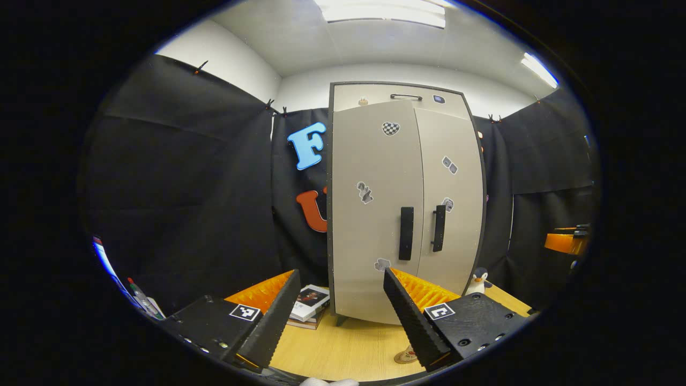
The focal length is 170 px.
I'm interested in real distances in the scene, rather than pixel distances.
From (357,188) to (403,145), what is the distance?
17.7 cm

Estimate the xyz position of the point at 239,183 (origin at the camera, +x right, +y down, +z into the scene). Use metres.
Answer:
(-0.560, -0.078, 0.780)

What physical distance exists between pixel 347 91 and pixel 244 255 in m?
0.986

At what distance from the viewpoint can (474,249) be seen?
0.422 meters

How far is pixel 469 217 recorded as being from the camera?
417mm

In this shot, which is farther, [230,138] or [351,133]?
[230,138]

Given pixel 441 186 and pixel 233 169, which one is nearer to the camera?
pixel 441 186

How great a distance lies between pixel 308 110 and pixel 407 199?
1.008m

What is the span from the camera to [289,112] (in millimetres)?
1052

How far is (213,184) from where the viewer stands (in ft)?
2.048

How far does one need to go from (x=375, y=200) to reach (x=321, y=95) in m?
1.413

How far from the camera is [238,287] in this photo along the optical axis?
0.685 metres

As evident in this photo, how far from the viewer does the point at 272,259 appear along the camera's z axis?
3.242 feet

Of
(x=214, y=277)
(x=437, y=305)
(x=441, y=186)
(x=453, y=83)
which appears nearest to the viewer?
(x=437, y=305)

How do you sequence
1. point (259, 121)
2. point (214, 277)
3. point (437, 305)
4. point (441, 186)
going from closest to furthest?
1. point (437, 305)
2. point (441, 186)
3. point (214, 277)
4. point (259, 121)

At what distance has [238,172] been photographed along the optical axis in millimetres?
768

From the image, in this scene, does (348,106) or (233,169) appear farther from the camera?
(233,169)

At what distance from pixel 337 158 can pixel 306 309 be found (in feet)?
2.296

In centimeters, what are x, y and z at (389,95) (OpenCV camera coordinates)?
(13.7, -36.8, 45.5)

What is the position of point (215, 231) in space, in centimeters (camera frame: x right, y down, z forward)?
(-61.9, 19.0, 62.7)

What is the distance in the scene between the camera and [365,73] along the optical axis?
1.265 meters

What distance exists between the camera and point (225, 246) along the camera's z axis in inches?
26.36

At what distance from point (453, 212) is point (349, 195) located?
295mm
